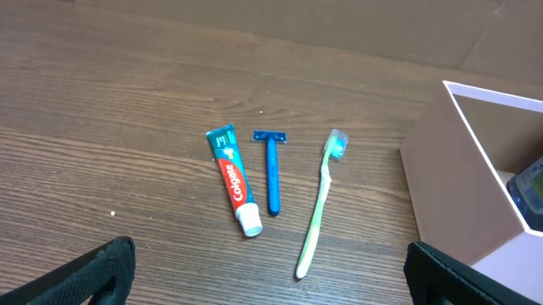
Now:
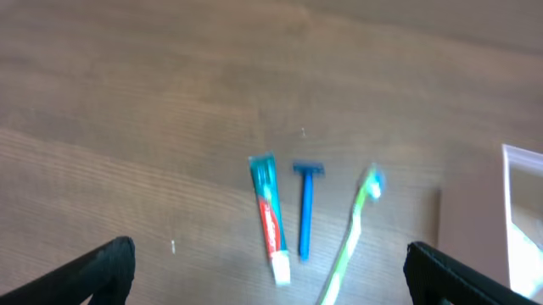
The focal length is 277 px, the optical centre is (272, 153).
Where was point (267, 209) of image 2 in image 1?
[230, 169]
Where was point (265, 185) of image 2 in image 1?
[225, 148]
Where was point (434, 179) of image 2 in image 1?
[391, 146]
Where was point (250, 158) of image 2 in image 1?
[208, 130]
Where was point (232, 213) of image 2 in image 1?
[188, 181]
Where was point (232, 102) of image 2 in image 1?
[187, 91]
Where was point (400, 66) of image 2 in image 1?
[341, 70]
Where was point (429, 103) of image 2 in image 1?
[372, 94]
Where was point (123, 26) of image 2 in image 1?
[70, 34]
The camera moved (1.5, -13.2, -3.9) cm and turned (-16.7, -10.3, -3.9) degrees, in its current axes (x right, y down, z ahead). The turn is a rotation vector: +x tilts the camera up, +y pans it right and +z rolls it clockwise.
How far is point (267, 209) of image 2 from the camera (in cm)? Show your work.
Match in image 1: (230, 169)
Lens distortion: small
Without the rotation = (230, 169) rotated by (16.7, 10.3, 3.9) degrees = (282, 86)
Parallax in y = 86 − 209 = -123 px
Pixels from centre = 86 − 153 = -67 px
Depth = (focal length × move down − pixels from centre × move ahead) / parallax = (277 × (-13.2) − (-67) × (-3.9)) / (-123) = (-3656.4 − 261.3) / (-123) = -3917.7 / (-123) = 31.9 cm
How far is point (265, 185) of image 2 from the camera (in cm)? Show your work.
Match in image 1: (225, 148)
Lens distortion: small
Without the rotation = (225, 148) rotated by (16.7, 10.3, 3.9) degrees = (278, 63)
Parallax in y = 63 − 185 = -122 px
Pixels from centre = 63 − 153 = -90 px
Depth = (focal length × move down − pixels from centre × move ahead) / parallax = (277 × (-13.2) − (-90) × (-3.9)) / (-122) = (-3656.4 − 351) / (-122) = -4007.4 / (-122) = 32.8 cm
